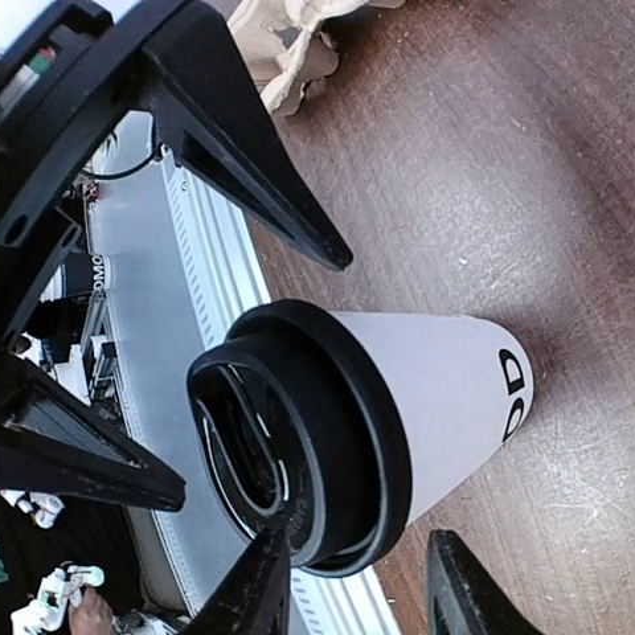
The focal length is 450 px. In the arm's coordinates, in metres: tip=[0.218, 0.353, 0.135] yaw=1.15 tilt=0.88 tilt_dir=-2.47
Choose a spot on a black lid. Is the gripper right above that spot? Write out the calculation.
Black lid: pixel (294, 406)
Spot straight below the gripper: (402, 530)
Gap right in the image ≈ -0.019 m
Gap up in the image ≈ 0.032 m
Image right, in the arm's axes = (cos(yaw), sin(yaw)) = (cos(1.15), sin(1.15)) = (0.408, 0.913)
Image up, in the arm's axes = (-sin(yaw), cos(yaw)) = (-0.913, 0.408)
Move = gap right × image right + gap up × image up = -0.019 × (0.408, 0.913) + 0.032 × (-0.913, 0.408) = (-0.037, -0.004) m
Goal = tip + move = (0.218, 0.353) + (-0.037, -0.004) = (0.181, 0.349) m
Length of the move = √((-0.037)² + (-0.004)²) = 0.037 m
Lined up (within 0.02 m)? 0.037 ≥ 0.02, so no
